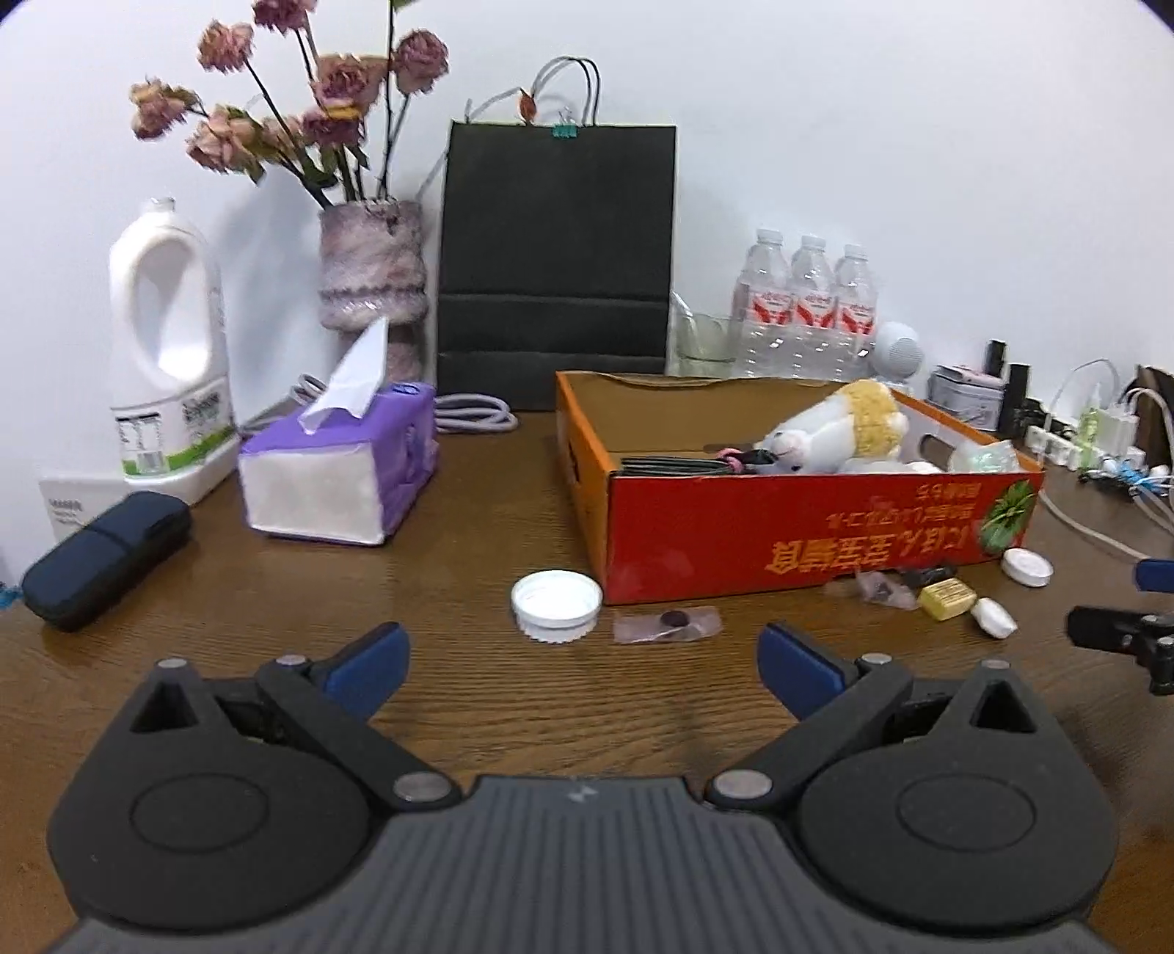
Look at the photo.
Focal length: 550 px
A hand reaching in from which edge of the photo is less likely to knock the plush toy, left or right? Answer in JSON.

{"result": "left"}

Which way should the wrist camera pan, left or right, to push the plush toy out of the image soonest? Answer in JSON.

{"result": "left"}

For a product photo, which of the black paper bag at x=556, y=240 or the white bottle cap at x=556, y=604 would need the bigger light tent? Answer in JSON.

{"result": "the black paper bag"}

